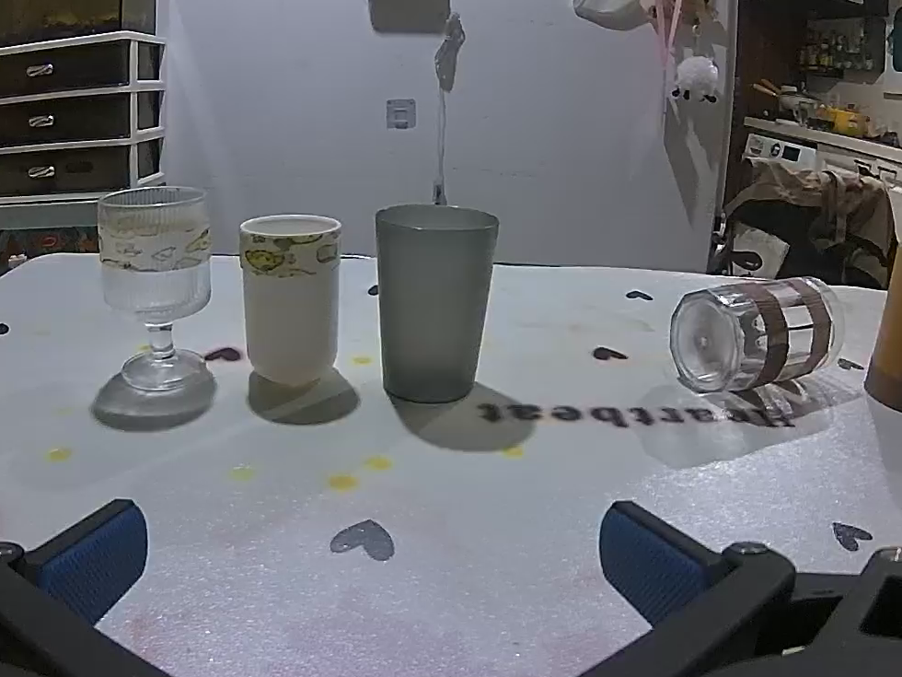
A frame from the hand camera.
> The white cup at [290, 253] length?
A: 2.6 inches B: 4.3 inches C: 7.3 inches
B
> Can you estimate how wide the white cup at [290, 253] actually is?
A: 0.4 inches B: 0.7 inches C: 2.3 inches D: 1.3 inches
C
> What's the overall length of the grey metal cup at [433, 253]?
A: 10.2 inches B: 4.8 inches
B
